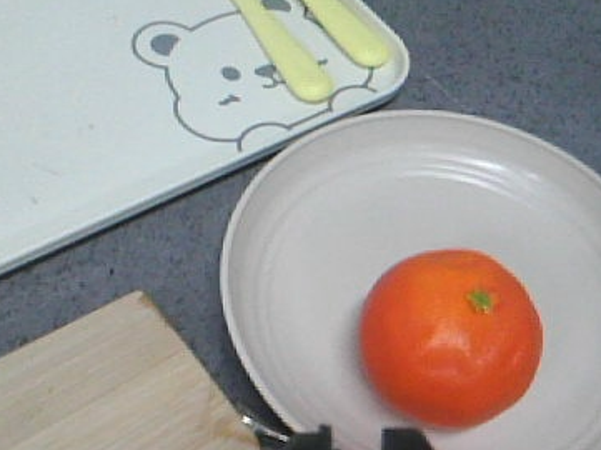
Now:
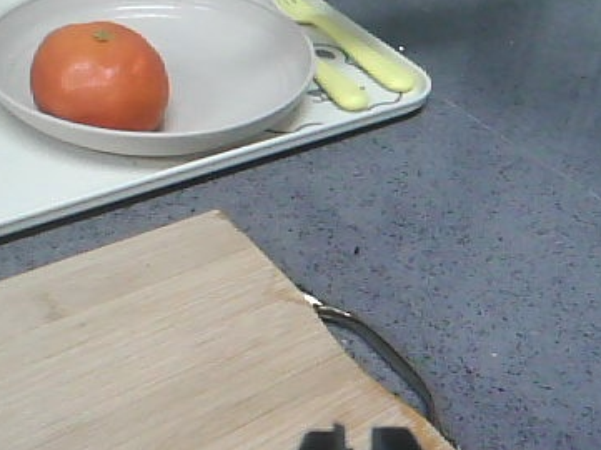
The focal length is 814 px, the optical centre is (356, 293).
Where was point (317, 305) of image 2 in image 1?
[260, 433]
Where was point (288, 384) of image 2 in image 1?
out of view
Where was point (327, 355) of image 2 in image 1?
out of view
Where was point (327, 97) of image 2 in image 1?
[279, 78]
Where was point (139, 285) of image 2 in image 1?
[40, 424]
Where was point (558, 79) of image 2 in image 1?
[563, 35]
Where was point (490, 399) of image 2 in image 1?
out of view
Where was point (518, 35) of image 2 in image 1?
out of view
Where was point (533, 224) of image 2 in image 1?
hidden
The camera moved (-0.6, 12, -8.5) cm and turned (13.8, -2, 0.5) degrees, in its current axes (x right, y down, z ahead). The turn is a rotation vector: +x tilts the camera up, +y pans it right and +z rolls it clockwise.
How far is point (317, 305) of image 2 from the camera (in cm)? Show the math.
Match in image 1: (260, 433)
Lens distortion: small
With the camera's turn undone = (260, 433) rotated by (-13.8, 2, -0.5) degrees = (285, 648)
Shift in y = 648 - 305 = 343 px
Pixels from centre = 648 - 293 = 355 px
Depth = (focal length × move down - pixels from centre × move ahead) / shift = (814 × 12 - 355 × (-8.5)) / 343 = (9768 - (-3017.5)) / 343 = 12785.5 / 343 = 37.3 cm
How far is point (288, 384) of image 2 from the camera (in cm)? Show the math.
Match in image 1: out of view, so can't triangulate
Estimated depth ≈ 32.8 cm
